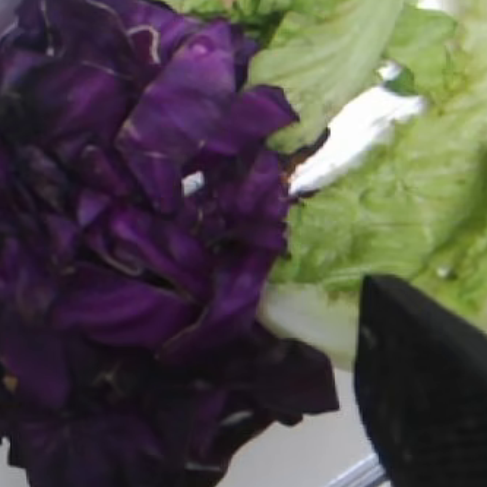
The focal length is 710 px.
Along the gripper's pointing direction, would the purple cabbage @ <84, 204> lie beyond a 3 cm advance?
yep
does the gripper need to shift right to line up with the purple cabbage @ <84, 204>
nope
